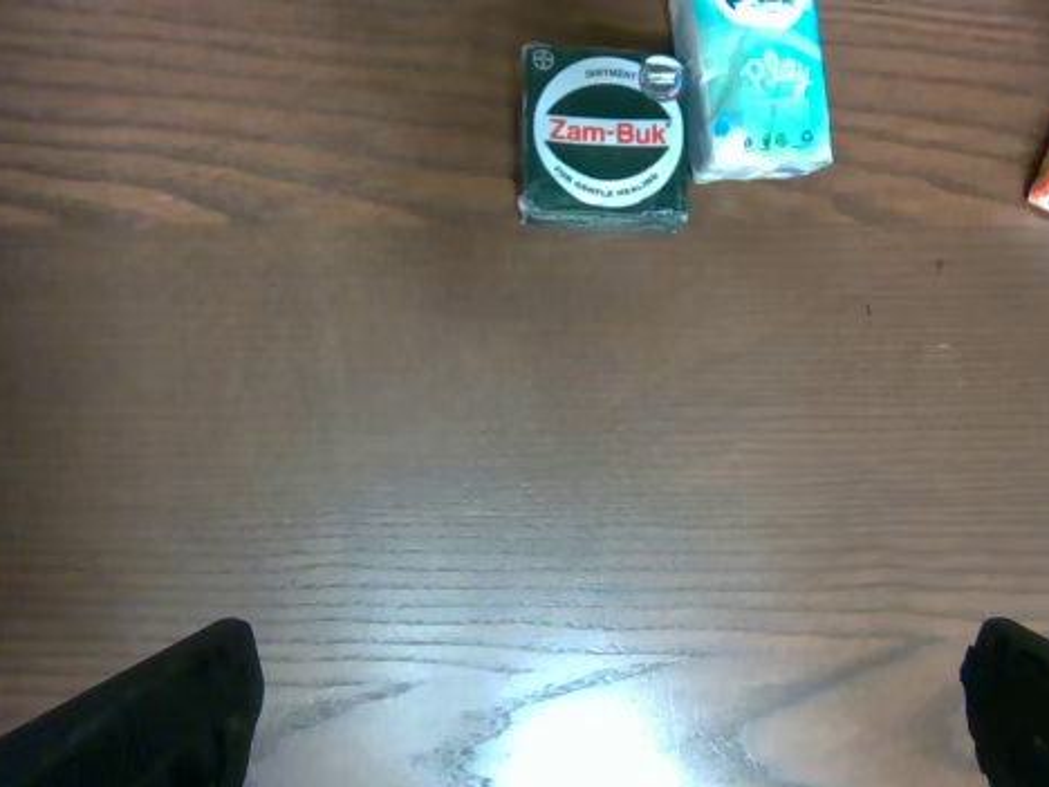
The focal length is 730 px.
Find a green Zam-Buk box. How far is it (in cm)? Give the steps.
Pixel: (606, 149)
Edge pixels: (603, 226), (606, 49)
Size in the image = sqrt((606 - 603)^2 + (226 - 49)^2) = 177 px
Actual size ≈ 6.5 cm
Distance from the camera = focal length * actual size / size in the image = 730 * 6.5 / 177 = 26.8 cm
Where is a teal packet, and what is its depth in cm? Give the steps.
Pixel: (749, 41)
Edge pixels: (686, 93), (825, 78)
Size in the image = sqrt((825 - 686)^2 + (93 - 78)^2) = 140 px
Actual size ≈ 5.2 cm
Distance from the camera = focal length * actual size / size in the image = 730 * 5.2 / 140 = 27.1 cm
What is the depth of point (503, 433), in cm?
29.2
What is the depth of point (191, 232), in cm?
27.6
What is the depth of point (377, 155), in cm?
28.3
